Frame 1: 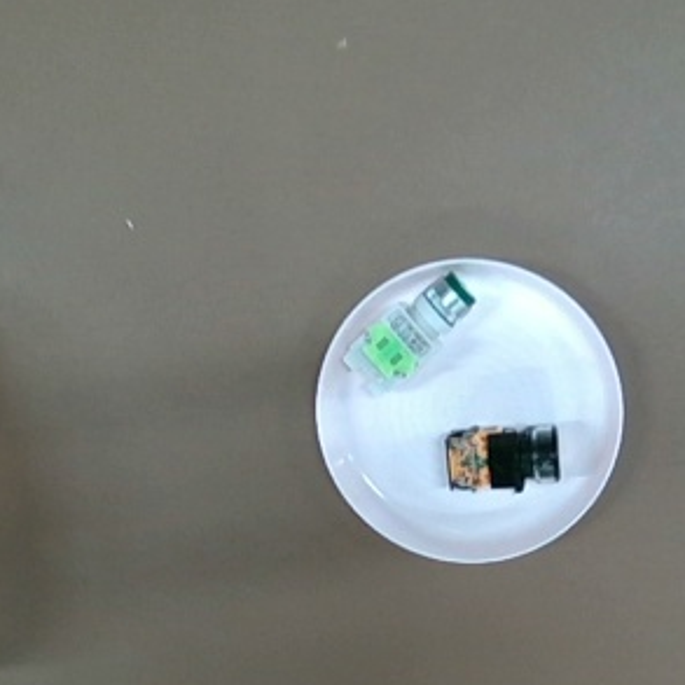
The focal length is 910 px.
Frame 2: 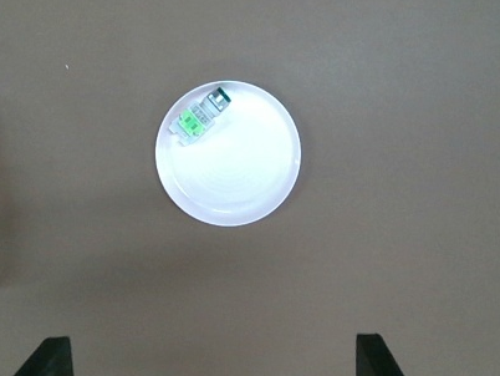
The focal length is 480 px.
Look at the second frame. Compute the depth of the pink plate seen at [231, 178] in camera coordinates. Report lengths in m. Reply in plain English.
Close to 0.628 metres.
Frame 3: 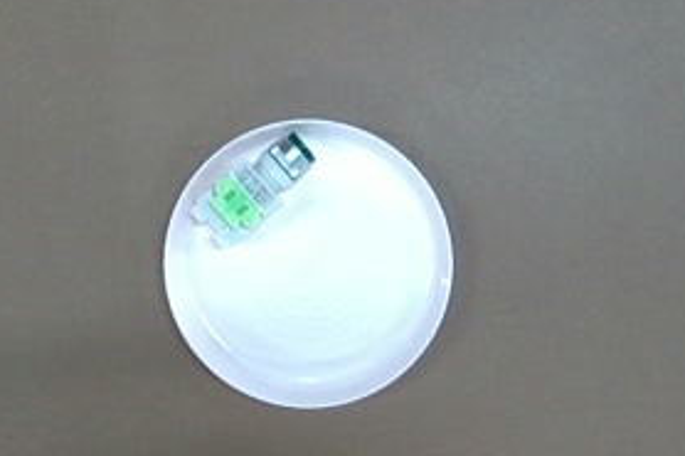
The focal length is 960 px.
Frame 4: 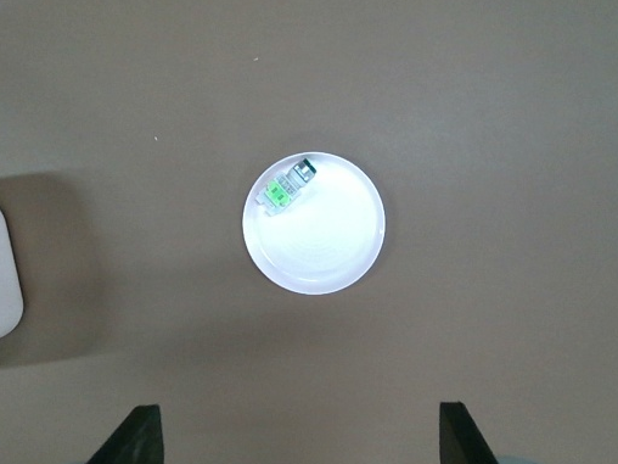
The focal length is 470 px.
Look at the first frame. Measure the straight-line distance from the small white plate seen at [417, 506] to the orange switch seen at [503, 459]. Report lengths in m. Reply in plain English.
Roughly 0.071 metres in a straight line.
